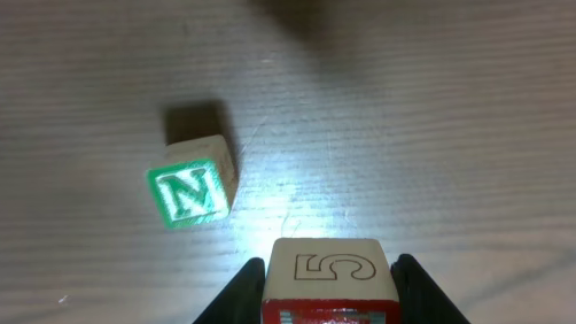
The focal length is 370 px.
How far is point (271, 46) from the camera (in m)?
0.17
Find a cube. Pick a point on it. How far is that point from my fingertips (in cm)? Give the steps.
Where the fingertips would meet: pixel (319, 279), depth ≈ 9.5 cm
Cube: pixel (332, 311), depth ≈ 7.8 cm
Forward = object depth - fingertip depth = 7.8 - 9.5 = -1.7 cm
Right of the fingertips ≈ 0.3 cm
Down from the fingertips ≈ 0.1 cm
Distance = sqrt(forward^2 + right^2 + down^2) = sqrt((-1.7)^2 + 0.3^2 + 0.1^2) = 1.7 cm
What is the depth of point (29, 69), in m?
0.17
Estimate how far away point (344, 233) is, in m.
0.21
